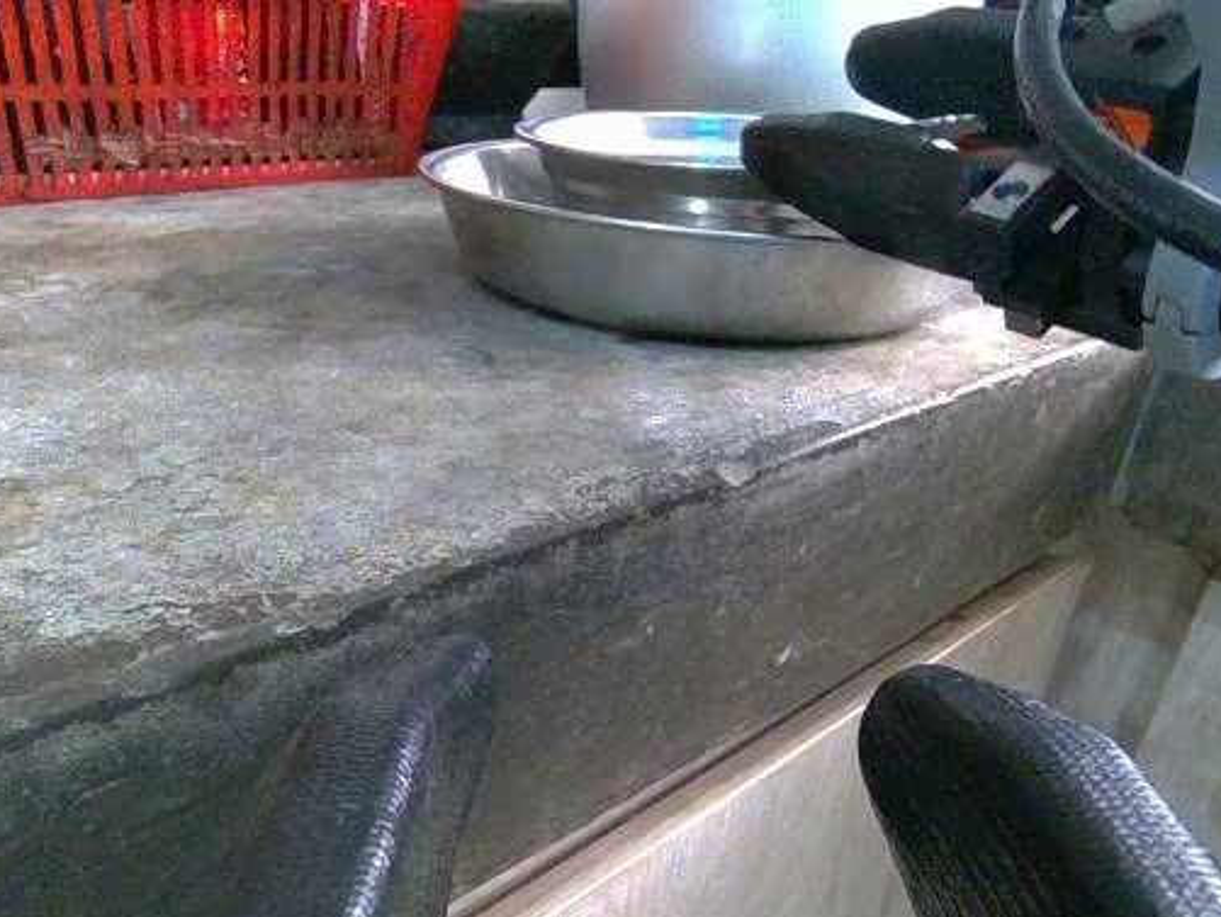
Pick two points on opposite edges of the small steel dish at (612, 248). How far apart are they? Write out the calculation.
Real size ~ 13.4 cm
Edges: (441, 196), (883, 332)
Apparent size = sqrt((883 - 441)**2 + (332 - 196)**2) = 462 px
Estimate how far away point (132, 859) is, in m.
0.139
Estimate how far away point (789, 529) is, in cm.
22.4
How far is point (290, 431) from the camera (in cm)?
20.4
